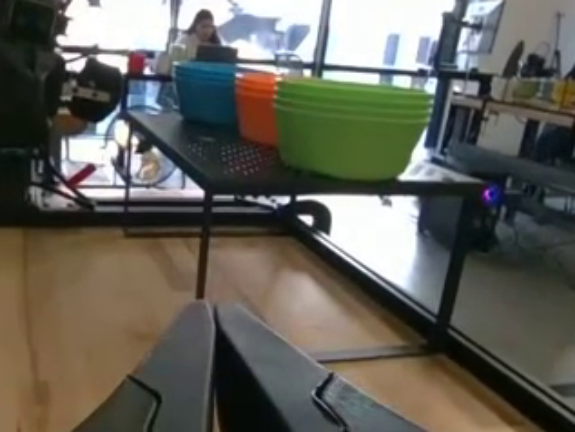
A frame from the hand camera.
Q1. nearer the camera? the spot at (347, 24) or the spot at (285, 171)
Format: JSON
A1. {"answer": "spot at (285, 171)"}

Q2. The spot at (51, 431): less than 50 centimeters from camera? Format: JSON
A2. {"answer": true}

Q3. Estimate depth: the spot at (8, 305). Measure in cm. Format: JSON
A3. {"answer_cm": 49.8}

